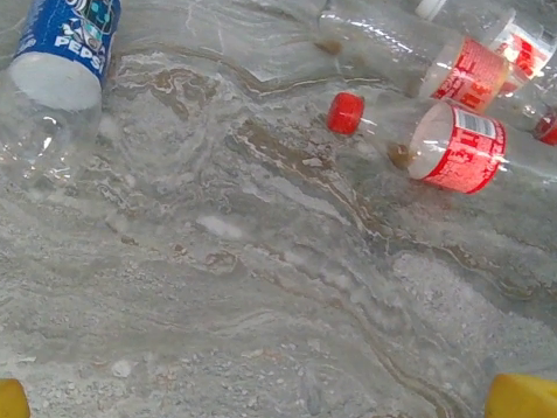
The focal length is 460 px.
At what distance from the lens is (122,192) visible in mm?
312

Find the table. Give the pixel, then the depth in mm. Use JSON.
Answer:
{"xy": [218, 300], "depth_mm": 301}

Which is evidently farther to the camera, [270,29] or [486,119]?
[270,29]

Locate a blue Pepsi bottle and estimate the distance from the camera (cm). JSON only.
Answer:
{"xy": [67, 32], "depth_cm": 28.3}

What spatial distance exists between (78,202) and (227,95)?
14.8 centimetres

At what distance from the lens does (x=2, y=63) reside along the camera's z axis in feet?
1.06

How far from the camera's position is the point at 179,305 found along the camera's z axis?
0.29 meters

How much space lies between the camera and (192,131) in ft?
1.15

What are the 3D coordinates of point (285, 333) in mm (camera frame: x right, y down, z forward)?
(4, 84, 306)

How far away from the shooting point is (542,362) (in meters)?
0.36

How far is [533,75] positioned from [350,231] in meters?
0.23

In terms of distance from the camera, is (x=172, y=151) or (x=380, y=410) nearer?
(x=380, y=410)

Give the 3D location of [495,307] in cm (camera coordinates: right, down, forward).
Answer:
(17.0, 7.8, 36.7)

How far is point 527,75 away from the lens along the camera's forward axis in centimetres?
42.8

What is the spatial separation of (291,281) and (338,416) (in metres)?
0.09

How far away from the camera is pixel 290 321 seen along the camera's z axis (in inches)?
12.21

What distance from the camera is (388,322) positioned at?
1.091ft

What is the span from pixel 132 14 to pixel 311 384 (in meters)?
0.32

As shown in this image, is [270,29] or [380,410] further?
[270,29]
